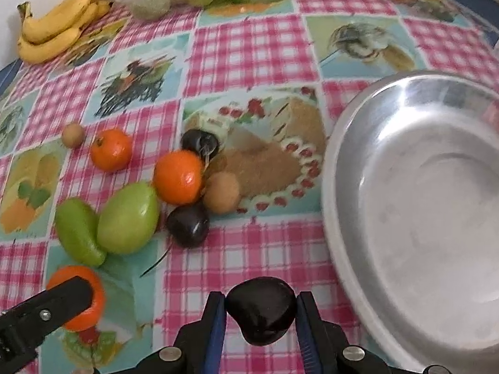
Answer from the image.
A horizontal scan of the image sees the dark plum before the small tan fruit at pixel (x=73, y=135). At which edge, right or left, does the scan finish? left
If you extend the line from the dark plum through the small tan fruit at pixel (x=73, y=135) beyond the small tan fruit at pixel (x=73, y=135), does it keep heading right or left horizontally? left
